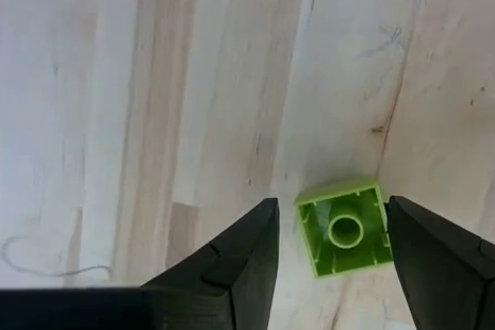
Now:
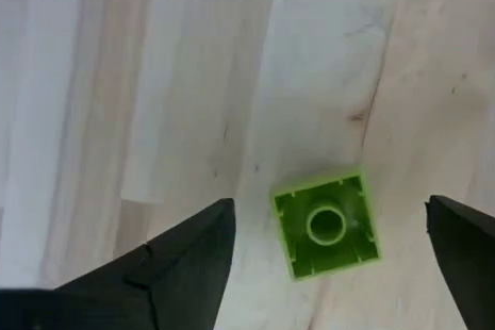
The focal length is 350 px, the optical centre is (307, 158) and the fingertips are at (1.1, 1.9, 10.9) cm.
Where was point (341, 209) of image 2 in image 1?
[359, 217]
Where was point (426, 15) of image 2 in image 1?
[444, 31]
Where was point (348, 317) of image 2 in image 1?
[369, 310]
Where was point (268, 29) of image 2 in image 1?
[295, 51]
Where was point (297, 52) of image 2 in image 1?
[321, 71]
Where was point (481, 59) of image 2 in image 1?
out of view
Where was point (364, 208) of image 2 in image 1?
[380, 216]
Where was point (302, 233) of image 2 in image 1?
[325, 237]
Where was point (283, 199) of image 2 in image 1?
[307, 207]
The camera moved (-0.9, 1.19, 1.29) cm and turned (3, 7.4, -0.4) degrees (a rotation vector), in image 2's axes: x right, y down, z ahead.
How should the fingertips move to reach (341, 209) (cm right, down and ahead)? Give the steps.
In image 1: (359, 217)
Lens distortion: small
Without the rotation = (359, 217) rotated by (-3, -7.4, 0.4) degrees = (313, 236)
Shift in x = 313 - 341 = -28 px
Pixels from centre = 313 - 307 = 6 px
Depth = (focal length * move right - pixels from centre * move ahead) / shift = (350 * (-0.9) - 6 * 1.29) / (-28) = (-315 - 7.74) / (-28) = -322.74 / (-28) = 11.5 cm
Right of the camera = (x - centre x) * depth / focal length = (341 - 307) * 11.5 / 350 = 1.1 cm
Down from the camera = (y - centre y) * depth / focal length = (209 - 158) * 11.5 / 350 = 1.7 cm
Offset = (right, down, depth) - fingertips = (1.1, 1.7, 11.5) - (1.1, 1.9, 10.9) = (0.0, -0.2, 0.6) cm
Between the fingers? maybe
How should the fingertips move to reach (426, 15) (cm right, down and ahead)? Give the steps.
In image 1: (444, 31)
Lens distortion: small
Without the rotation = (444, 31) rotated by (-3, -7.4, 0.4) degrees = (393, 57)
Shift in y = 57 - 15 = 42 px
Pixels from centre = 57 - 158 = -101 px
Depth = (focal length * move down - pixels from centre * move ahead) / shift = (350 * 1.19 - (-101) * 1.29) / 42 = (416.5 - (-130.29)) / 42 = 546.79 / 42 = 13.0 cm
Right of the camera = (x - centre x) * depth / focal length = (426 - 307) * 13.0 / 350 = 4.4 cm
Down from the camera = (y - centre y) * depth / focal length = (15 - 158) * 13.0 / 350 = -5.3 cm
Offset = (right, down, depth) - fingertips = (4.4, -5.3, 13.0) - (1.1, 1.9, 10.9) = (3.3, -7.2, 2.1) cm
Between the fingers? no
